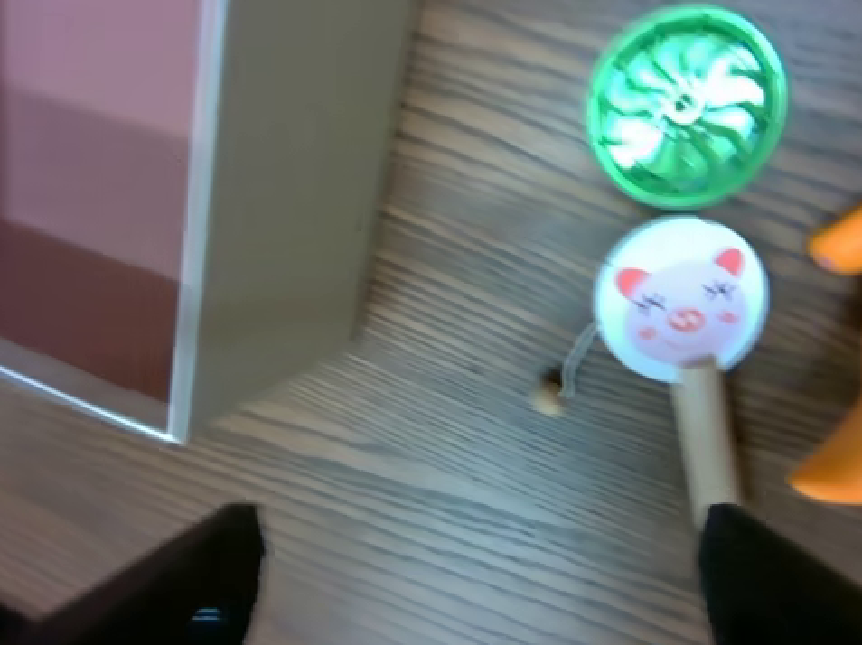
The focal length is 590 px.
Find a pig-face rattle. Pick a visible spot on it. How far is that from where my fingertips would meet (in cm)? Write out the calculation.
Where the fingertips would meet: at (470, 538), depth ≈ 9.5 cm
Pig-face rattle: at (680, 304), depth ≈ 17.0 cm
Ahead = object depth - fingertip depth = 17.0 - 9.5 = 7.5 cm
Right of the fingertips ≈ 6.1 cm
Down from the fingertips ≈ -4.0 cm
Straight-line distance = √(ahead² + right² + down²) = √(7.5² + 6.1² + (-4.0)²) = 10.5 cm
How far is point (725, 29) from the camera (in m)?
0.147
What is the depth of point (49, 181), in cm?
25.6
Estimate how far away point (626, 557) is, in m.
0.213
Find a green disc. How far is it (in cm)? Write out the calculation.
Location: (687, 87)
Edges: (588, 107), (787, 107)
Size in the image = 787 - 588 = 199 px
True size ≈ 5.0 cm
Depth = focal length · true size / size in the image = 590 · 5.0 / 199 = 14.8 cm
